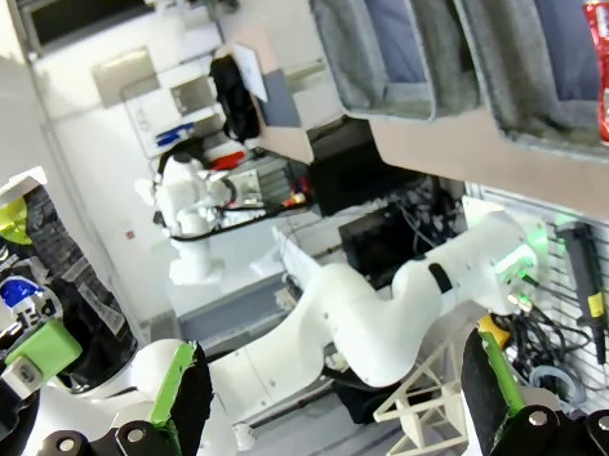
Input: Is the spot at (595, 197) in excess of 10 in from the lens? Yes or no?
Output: Yes
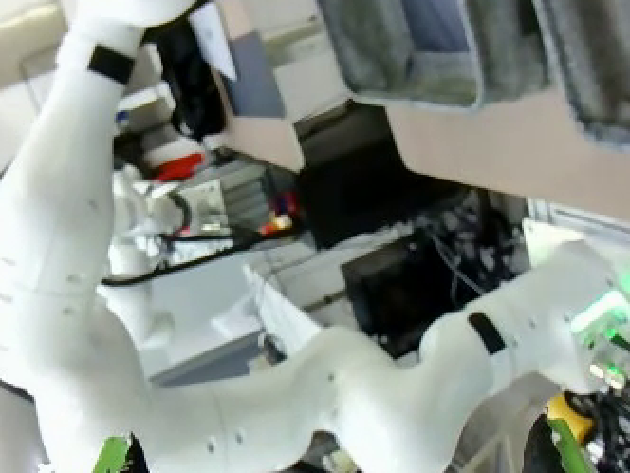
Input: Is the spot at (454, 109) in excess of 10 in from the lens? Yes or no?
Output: Yes
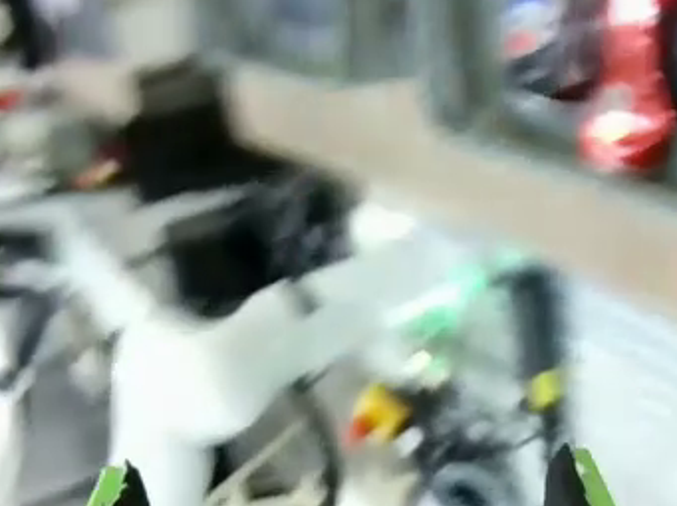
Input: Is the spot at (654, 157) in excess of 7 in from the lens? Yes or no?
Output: Yes
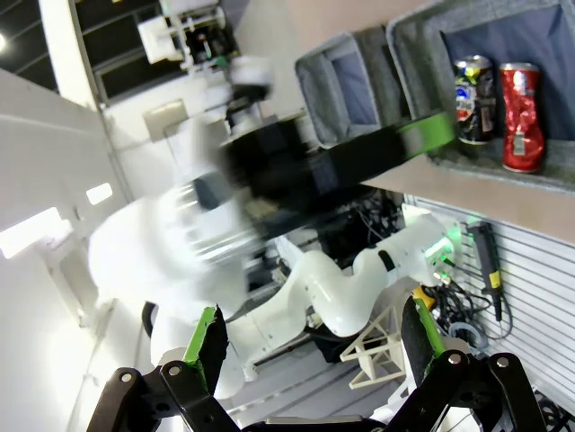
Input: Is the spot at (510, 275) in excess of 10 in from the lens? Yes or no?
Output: Yes
